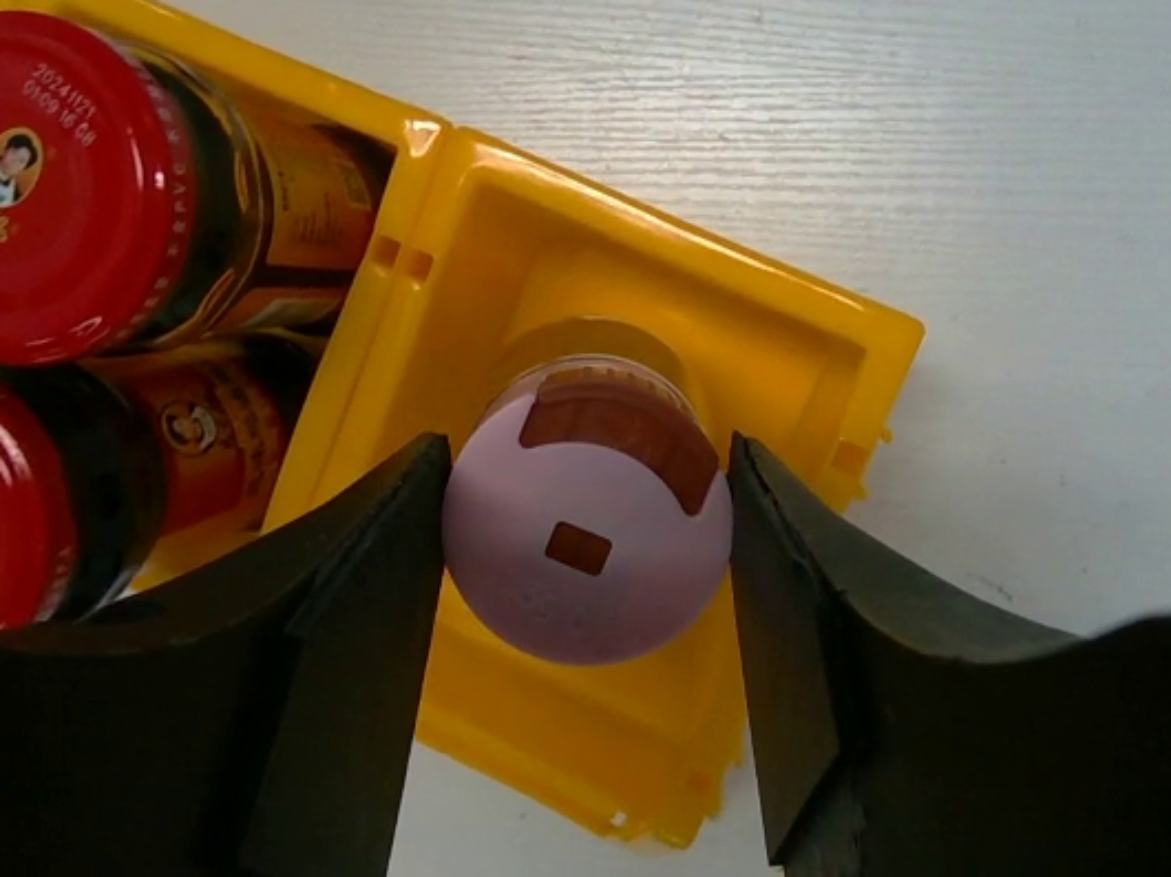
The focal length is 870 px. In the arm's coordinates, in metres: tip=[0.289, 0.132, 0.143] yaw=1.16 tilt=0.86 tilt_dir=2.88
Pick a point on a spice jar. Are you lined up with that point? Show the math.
Spice jar: pixel (109, 202)
Spot straight below the gripper: (591, 456)
Gap right in the image: about -0.087 m
Gap up in the image: about 0.045 m
Image right, in the arm's axes = (cos(yaw), sin(yaw)) = (cos(1.16), sin(1.16)) = (0.399, 0.917)
Image up, in the arm's axes = (-sin(yaw), cos(yaw)) = (-0.917, 0.399)
Move = gap right * image right + gap up * image up = -0.087 * (0.399, 0.917) + 0.045 * (-0.917, 0.399) = (-0.076, -0.062) m
Target = tip + move = (0.289, 0.132) + (-0.076, -0.062) = (0.213, 0.070) m
Distance to move = sqrt((-0.076)^2 + (-0.062)^2) = 0.098 m
Lined up (within 0.02 m)? 0.098 >= 0.02, so no
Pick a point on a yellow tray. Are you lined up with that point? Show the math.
Yellow tray: pixel (507, 263)
Spot straight below the gripper: (591, 456)
Gap right in the image: about -0.047 m
Gap up in the image: about 0.041 m
Image right, in the arm's axes = (cos(yaw), sin(yaw)) = (cos(1.16), sin(1.16)) = (0.399, 0.917)
Image up, in the arm's axes = (-sin(yaw), cos(yaw)) = (-0.917, 0.399)
Move = gap right * image right + gap up * image up = -0.047 * (0.399, 0.917) + 0.041 * (-0.917, 0.399) = (-0.056, -0.027) m
Target = tip + move = (0.289, 0.132) + (-0.056, -0.027) = (0.233, 0.105) m
Distance to move = sqrt((-0.056)^2 + (-0.027)^2) = 0.062 m
Lined up (within 0.02 m)? 0.062 >= 0.02, so no
